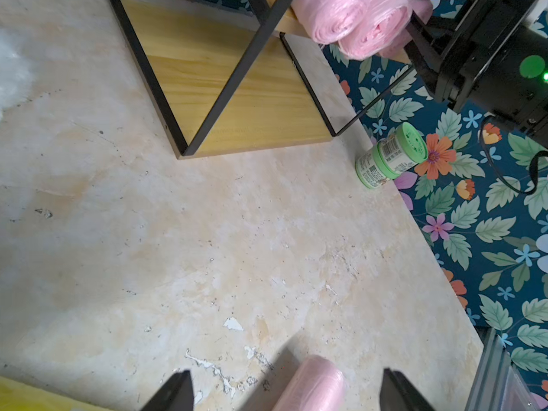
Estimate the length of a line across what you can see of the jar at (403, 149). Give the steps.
Actual span: about 6.2 cm
Edges: (393, 133), (413, 166)
Span in the image = sqrt((413 - 393)^2 + (166 - 133)^2) = 39 px
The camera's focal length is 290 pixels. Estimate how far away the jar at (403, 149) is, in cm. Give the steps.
Distance from the camera = focal length * actual span / span in the image = 290 * 6.2 / 39 = 46.1 cm
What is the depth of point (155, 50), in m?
0.341
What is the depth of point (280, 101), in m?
0.459
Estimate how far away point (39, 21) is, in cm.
28.2
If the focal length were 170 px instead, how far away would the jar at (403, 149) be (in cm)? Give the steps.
Distance from the camera = focal length * actual span / span in the image = 170 * 6.2 / 39 = 27.0 cm
